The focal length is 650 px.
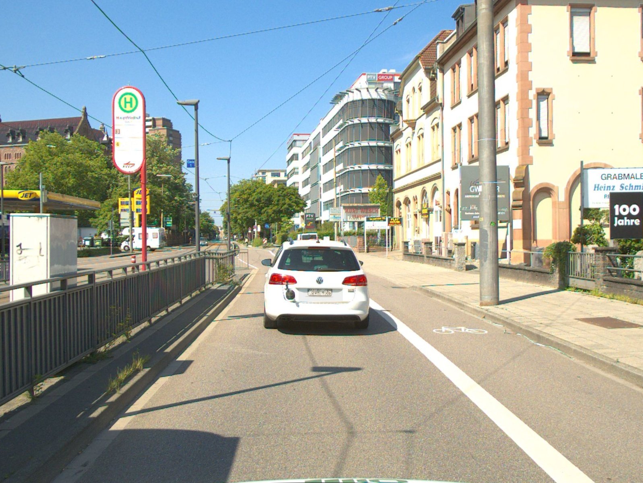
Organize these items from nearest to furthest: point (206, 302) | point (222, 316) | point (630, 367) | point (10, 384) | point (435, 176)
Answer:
point (10, 384), point (630, 367), point (222, 316), point (206, 302), point (435, 176)

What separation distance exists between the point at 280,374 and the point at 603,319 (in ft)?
20.6

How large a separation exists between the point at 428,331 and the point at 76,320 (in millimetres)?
5719

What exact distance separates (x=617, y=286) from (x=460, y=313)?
361 cm

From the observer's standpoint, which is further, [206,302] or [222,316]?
[206,302]

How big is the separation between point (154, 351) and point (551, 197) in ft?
78.4

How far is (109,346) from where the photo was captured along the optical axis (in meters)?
7.75

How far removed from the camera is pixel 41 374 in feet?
18.3

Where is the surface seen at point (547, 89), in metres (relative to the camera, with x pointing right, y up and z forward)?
(9.77, 6.25, 28.03)

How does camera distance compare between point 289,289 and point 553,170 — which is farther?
point 553,170

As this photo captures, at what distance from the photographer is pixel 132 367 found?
6.54m

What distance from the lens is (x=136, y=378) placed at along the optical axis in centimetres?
633

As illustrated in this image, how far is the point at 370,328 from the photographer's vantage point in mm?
10379

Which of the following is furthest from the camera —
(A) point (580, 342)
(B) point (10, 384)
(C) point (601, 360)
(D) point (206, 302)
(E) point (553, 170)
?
(E) point (553, 170)

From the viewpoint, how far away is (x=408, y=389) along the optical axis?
6315 mm

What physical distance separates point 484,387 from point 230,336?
4432 mm

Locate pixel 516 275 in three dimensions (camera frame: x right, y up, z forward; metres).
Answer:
(5.93, -0.98, 19.74)

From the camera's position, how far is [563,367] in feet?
25.2

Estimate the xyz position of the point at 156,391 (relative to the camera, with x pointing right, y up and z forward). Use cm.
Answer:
(-160, -138, 630)

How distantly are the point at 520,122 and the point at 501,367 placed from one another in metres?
21.7

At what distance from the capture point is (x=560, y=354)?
8477mm

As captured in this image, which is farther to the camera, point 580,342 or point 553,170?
point 553,170

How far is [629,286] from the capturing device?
13.2 meters
